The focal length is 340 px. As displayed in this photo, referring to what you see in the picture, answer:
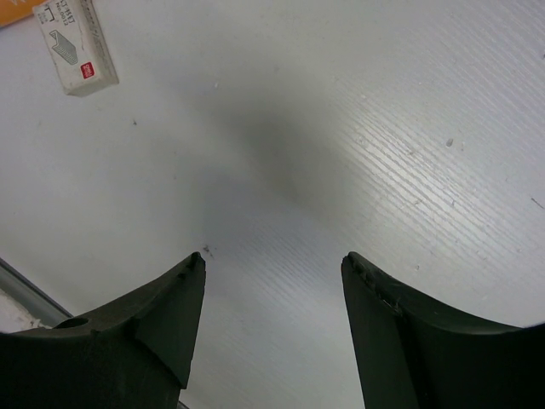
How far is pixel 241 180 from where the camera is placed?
0.22 metres

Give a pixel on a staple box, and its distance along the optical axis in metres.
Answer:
(75, 47), 0.201 metres

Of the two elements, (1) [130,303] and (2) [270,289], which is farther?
(2) [270,289]

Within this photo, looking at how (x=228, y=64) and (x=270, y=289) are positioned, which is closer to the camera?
(x=228, y=64)

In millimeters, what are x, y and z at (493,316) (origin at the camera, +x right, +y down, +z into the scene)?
(137, 69, 209)

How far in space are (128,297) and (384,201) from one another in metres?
0.16

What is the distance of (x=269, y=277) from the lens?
0.23 meters

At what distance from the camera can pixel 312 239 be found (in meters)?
0.22

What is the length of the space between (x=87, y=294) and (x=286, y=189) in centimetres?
17.4

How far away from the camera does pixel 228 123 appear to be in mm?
211

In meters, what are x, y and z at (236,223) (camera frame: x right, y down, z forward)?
(-0.027, 0.011, 0.223)

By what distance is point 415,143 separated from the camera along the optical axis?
0.20m

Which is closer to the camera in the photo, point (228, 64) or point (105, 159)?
point (228, 64)

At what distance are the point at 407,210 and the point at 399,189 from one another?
0.01 m

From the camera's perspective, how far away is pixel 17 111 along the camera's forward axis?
23.2cm

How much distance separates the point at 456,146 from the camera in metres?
0.19

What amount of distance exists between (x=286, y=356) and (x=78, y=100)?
0.745 ft

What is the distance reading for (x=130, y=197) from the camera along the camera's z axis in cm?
23.1
